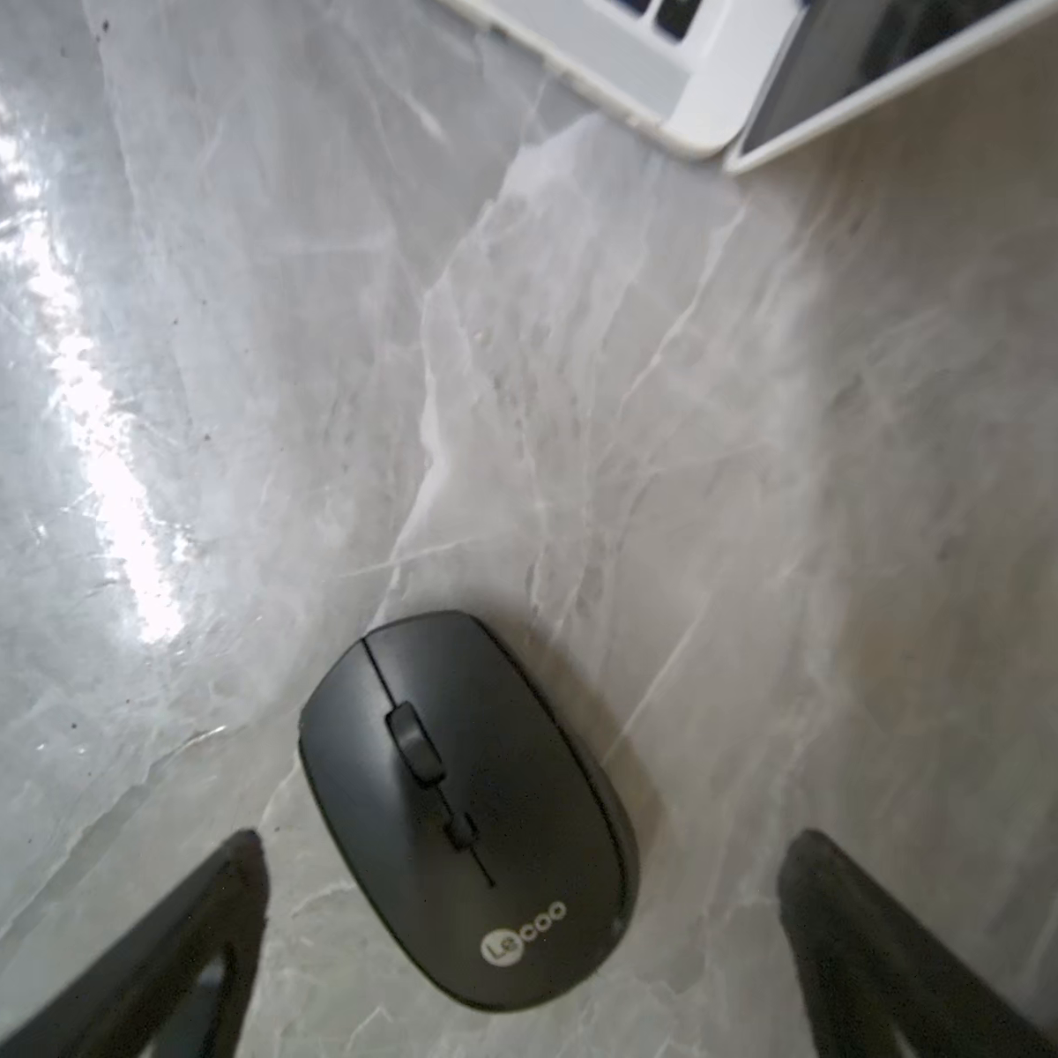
Question: Seen from in front of a backlit sign showing this photo, does the black mouse appear to the left or right of the laptop?
Answer: Left

Question: Which has fewer pixel columns between it and the image's right edge: the laptop or the black mouse?
Answer: The laptop

